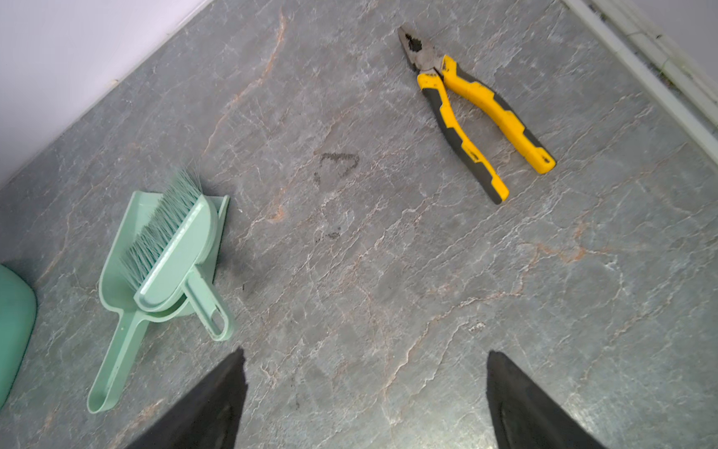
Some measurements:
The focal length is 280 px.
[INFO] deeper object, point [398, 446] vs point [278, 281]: point [278, 281]
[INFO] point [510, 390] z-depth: 0.08 m
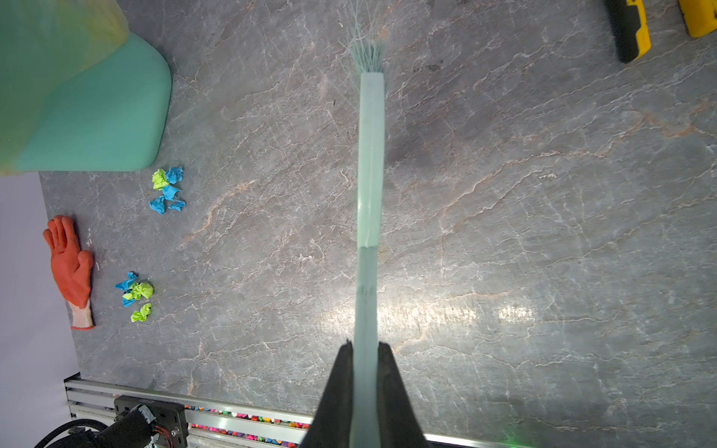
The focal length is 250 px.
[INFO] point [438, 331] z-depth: 0.26 m
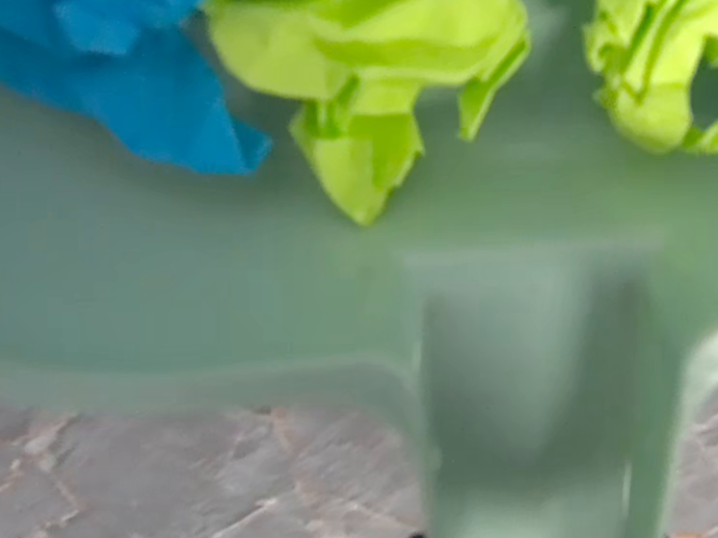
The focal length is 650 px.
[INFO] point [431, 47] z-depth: 0.07 m
